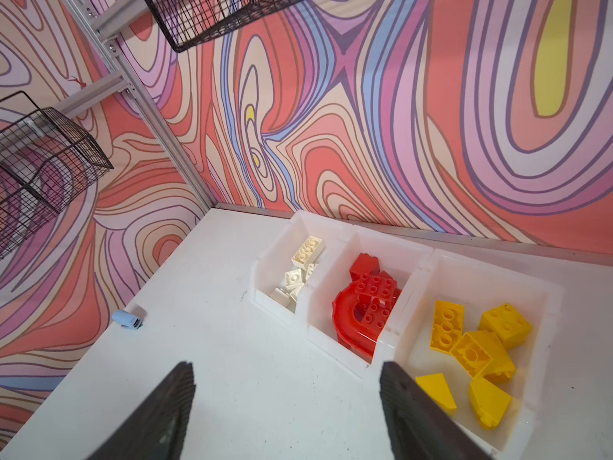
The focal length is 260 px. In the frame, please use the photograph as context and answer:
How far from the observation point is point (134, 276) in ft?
2.188

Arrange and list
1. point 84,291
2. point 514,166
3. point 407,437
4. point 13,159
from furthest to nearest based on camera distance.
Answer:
point 84,291
point 13,159
point 514,166
point 407,437

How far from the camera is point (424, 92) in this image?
1.200 feet

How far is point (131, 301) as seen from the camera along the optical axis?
0.609m

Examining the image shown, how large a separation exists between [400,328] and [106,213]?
68.2 centimetres

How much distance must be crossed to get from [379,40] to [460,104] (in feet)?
0.432

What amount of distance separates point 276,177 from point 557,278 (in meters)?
0.509

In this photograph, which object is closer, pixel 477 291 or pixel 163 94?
pixel 477 291

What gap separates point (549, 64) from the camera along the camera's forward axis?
0.297 metres

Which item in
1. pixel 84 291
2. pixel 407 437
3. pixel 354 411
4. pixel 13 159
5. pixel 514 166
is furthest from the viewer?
pixel 84 291

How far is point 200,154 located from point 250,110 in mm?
257

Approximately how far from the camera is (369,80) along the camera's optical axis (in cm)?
38.7

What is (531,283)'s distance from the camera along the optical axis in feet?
0.985

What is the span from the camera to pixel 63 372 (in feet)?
1.827

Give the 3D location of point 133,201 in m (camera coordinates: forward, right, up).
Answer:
(0.643, -0.458, 0.071)

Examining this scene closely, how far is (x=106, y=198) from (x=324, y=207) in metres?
0.530

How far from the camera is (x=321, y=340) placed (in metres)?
0.364

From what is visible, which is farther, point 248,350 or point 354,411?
point 248,350

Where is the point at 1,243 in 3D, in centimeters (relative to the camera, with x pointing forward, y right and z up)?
(41.8, -55.3, -2.2)

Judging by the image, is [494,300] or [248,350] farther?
[248,350]

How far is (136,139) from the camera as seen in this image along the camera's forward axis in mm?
632

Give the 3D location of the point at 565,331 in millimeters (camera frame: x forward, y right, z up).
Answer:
(333, 304, -112)

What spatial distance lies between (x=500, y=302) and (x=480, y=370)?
3.63 inches
